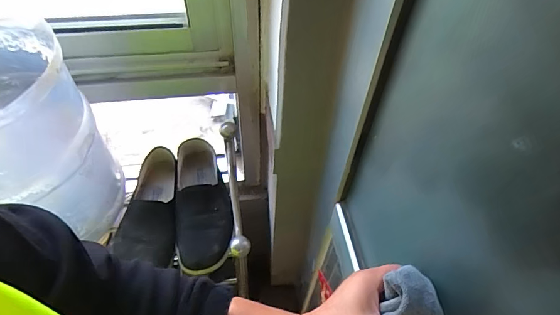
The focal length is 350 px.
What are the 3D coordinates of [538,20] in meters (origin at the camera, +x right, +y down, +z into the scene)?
(0.256, -0.136, 0.349)

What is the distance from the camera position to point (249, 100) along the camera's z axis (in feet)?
2.30

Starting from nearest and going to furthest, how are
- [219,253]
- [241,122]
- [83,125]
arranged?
[83,125], [219,253], [241,122]

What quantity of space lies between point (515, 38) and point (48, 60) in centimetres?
61.9

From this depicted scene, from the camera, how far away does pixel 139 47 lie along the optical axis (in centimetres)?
60.2

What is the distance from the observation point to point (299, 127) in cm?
61.1

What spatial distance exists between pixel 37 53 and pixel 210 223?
372 millimetres

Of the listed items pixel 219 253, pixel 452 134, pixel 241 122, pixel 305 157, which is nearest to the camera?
pixel 452 134

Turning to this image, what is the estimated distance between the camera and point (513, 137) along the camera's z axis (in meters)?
0.45

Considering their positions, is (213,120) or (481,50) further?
(213,120)

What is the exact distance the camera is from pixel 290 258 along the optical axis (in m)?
0.78

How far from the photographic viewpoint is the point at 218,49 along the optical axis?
61.8cm

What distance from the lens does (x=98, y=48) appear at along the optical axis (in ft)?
1.94

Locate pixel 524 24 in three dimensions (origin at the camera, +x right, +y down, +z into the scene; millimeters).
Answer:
(243, -132, 351)

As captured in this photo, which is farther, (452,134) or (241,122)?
(241,122)

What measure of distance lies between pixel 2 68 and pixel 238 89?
37.6 centimetres

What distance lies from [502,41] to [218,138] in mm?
1406

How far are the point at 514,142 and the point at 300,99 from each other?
31.1cm

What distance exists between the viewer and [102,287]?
0.885 ft

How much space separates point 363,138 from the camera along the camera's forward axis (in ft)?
1.40

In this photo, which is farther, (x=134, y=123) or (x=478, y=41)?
(x=134, y=123)

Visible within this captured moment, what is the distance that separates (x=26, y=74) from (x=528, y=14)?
0.69 m

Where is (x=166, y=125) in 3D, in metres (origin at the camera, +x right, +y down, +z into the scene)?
(-0.402, -0.114, 1.248)
